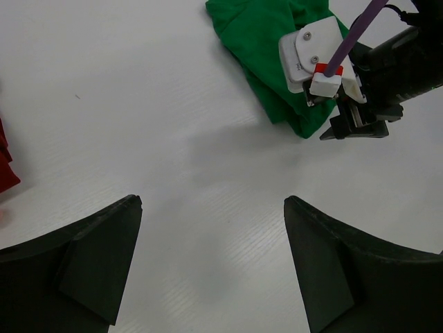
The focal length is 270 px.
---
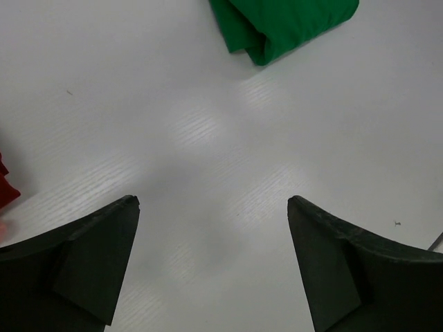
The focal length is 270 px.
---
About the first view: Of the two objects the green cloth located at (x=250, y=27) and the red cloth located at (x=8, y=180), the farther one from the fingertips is the green cloth.
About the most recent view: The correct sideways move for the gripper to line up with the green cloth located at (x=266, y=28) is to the right.
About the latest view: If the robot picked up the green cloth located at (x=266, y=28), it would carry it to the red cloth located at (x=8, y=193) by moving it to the left in the frame.
